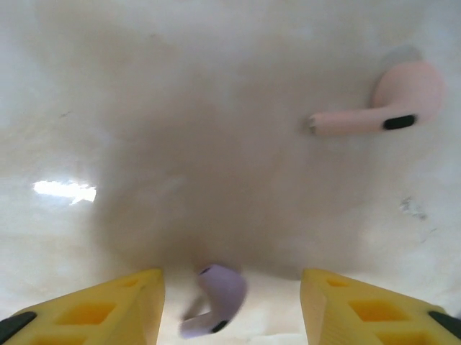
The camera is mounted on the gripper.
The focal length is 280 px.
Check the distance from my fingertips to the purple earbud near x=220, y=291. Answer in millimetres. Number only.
6
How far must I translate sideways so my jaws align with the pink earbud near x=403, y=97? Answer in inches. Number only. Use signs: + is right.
1.6
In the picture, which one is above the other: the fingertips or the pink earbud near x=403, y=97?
the pink earbud near x=403, y=97
